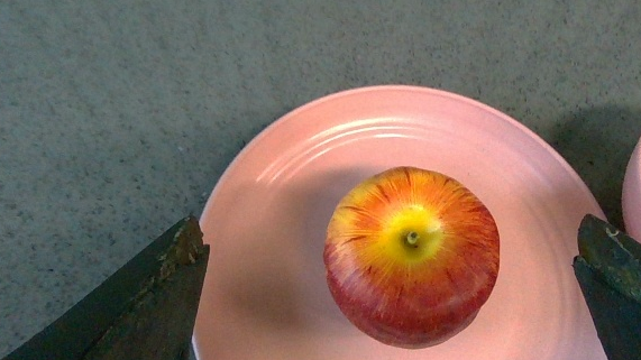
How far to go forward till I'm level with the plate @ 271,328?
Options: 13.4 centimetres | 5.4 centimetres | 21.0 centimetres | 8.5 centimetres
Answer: 5.4 centimetres
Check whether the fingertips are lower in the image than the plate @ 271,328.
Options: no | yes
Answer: no
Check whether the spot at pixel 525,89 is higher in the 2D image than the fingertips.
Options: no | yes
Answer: yes
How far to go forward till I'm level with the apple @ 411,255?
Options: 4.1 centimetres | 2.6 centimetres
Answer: 4.1 centimetres
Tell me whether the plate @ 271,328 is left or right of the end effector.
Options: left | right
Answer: left
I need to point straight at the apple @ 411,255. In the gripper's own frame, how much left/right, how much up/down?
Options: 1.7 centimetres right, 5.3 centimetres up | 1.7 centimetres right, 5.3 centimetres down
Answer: 1.7 centimetres right, 5.3 centimetres down
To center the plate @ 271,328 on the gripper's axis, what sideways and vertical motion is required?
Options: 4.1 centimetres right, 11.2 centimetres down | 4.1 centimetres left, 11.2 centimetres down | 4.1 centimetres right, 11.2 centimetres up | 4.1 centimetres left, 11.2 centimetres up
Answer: 4.1 centimetres left, 11.2 centimetres down
